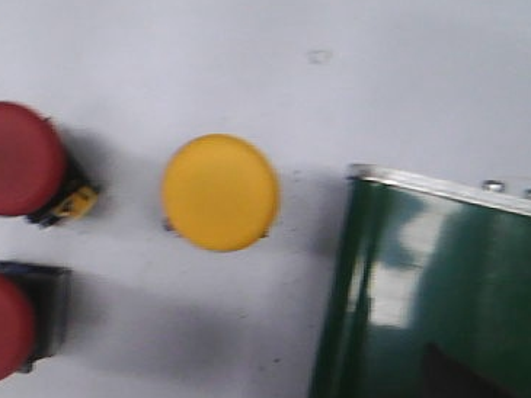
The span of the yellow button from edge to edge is 0.038 meters.
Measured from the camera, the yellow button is 0.229 meters away.
